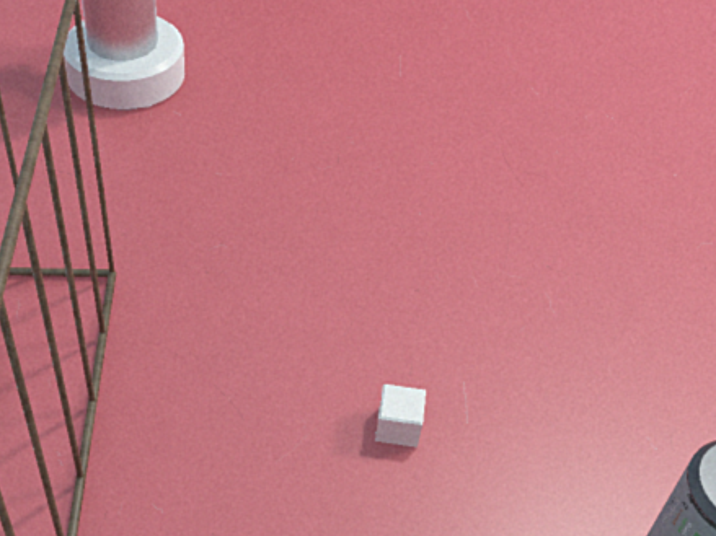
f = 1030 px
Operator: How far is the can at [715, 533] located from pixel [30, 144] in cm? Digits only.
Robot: 34
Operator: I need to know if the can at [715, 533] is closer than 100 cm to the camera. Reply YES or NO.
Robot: YES
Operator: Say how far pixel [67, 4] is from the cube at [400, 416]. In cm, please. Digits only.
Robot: 29
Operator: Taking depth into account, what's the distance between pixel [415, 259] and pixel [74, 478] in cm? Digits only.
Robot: 28
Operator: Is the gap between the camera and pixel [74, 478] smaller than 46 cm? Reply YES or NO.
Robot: NO
